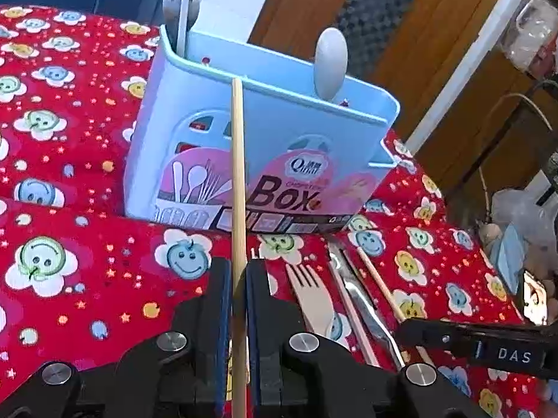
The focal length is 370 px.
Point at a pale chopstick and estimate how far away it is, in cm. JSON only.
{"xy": [238, 231], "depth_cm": 13.2}
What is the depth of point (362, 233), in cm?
30.7
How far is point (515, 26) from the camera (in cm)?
103.8
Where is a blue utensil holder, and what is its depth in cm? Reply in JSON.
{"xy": [318, 157], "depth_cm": 23.2}
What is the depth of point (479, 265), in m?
0.34
